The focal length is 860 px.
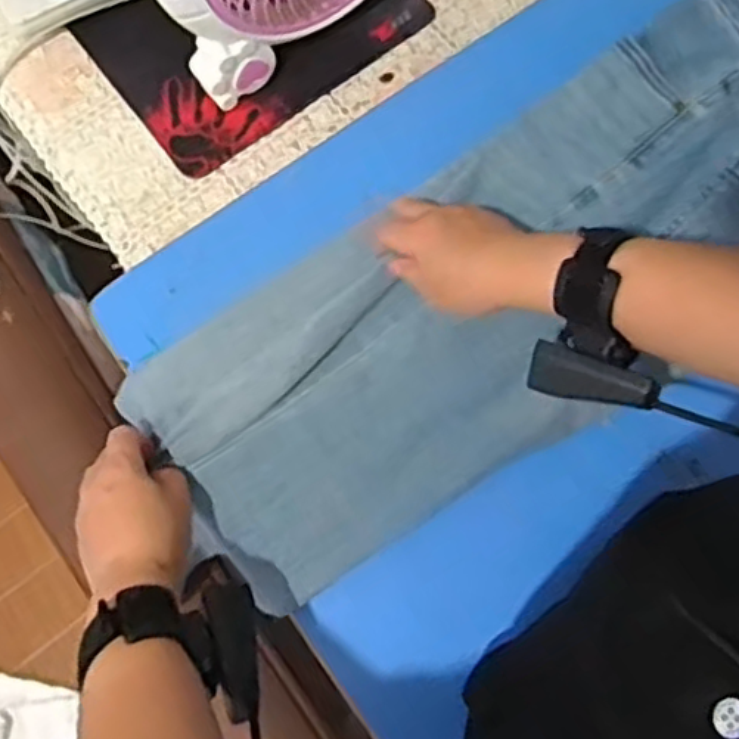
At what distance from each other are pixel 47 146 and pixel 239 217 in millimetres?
164

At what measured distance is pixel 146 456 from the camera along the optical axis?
57.5 centimetres

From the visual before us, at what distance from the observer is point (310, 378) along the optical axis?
585mm

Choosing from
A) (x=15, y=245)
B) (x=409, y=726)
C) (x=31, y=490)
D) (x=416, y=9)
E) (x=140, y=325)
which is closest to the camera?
(x=409, y=726)

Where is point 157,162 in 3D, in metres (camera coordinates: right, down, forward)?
(-0.164, -0.160, 0.659)

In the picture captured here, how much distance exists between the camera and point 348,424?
0.582 m

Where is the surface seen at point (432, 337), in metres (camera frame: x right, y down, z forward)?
(0.043, -0.023, 0.584)

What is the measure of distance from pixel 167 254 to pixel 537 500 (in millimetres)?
320

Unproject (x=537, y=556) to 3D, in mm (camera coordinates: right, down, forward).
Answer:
(110, 121, 572)

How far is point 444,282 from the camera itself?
0.523m

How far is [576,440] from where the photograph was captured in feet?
1.907

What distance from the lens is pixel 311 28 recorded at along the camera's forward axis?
2.149ft

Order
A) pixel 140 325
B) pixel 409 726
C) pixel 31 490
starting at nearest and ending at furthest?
pixel 409 726 < pixel 140 325 < pixel 31 490

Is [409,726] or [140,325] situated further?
[140,325]

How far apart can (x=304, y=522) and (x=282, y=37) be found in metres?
0.358

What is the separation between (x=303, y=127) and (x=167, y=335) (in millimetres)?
196

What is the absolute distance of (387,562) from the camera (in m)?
0.578

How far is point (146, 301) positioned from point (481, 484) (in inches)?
10.54

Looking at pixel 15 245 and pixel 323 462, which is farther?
pixel 15 245

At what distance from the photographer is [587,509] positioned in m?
0.569

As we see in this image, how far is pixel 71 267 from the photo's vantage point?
1098 millimetres

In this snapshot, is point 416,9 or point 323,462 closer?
point 323,462

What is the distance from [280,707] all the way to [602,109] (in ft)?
2.141
